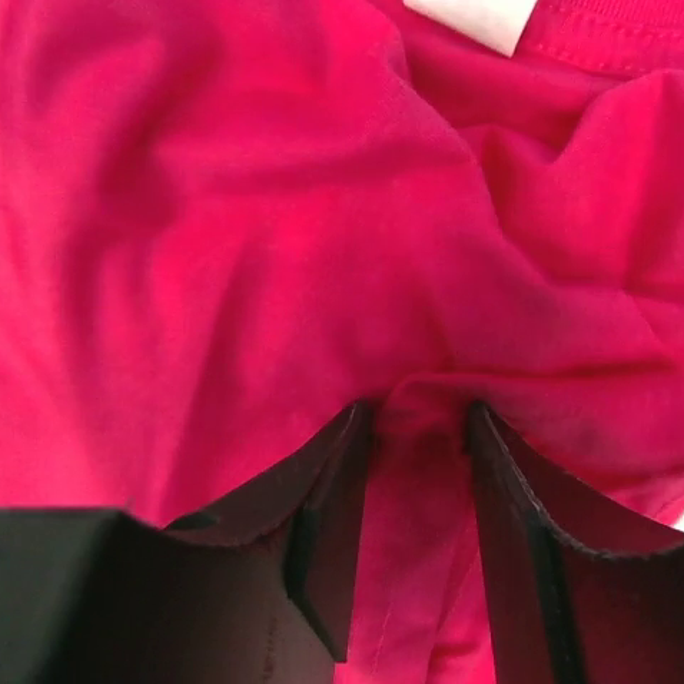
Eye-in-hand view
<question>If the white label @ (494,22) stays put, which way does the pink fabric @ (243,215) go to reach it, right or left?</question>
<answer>right</answer>
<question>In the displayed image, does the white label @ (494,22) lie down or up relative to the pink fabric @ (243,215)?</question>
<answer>up</answer>
